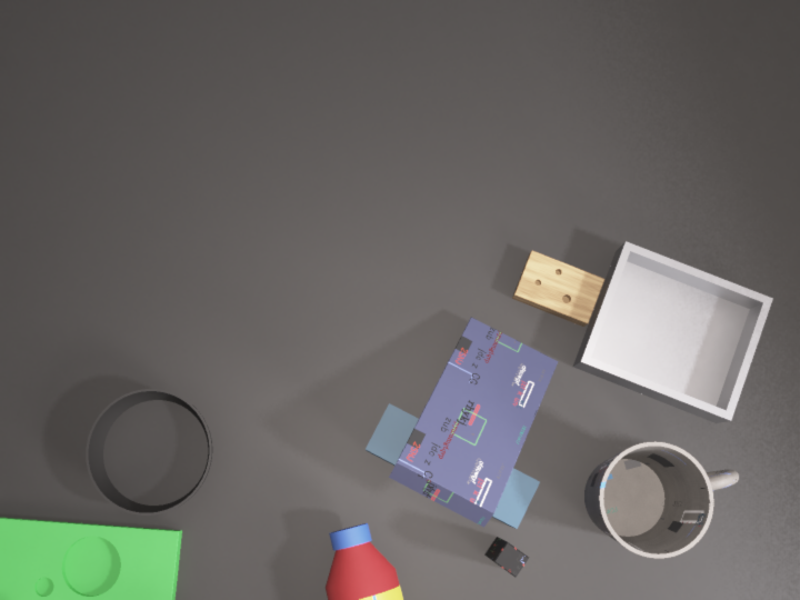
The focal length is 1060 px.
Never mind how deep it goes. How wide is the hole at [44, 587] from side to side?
1.4 centimeters
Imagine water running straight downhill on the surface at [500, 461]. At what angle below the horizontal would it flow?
30 deg
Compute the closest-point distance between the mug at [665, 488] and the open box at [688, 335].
3.9 centimeters
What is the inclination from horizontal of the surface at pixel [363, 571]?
32 deg
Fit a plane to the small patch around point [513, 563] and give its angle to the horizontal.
0 deg
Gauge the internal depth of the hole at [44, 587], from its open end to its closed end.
0.4 centimeters
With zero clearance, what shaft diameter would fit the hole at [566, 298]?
0.7 centimeters
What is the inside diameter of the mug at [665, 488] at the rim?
7.4 centimeters
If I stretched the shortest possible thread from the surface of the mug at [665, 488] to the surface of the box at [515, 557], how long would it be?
5.7 centimeters
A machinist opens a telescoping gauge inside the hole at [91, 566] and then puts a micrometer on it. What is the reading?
4.5 centimeters
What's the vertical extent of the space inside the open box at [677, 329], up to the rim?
3.2 centimeters
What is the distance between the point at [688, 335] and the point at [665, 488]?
12.4 centimeters
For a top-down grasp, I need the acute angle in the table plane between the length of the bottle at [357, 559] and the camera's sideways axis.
76 deg
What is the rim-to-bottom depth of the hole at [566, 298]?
0.9 centimeters
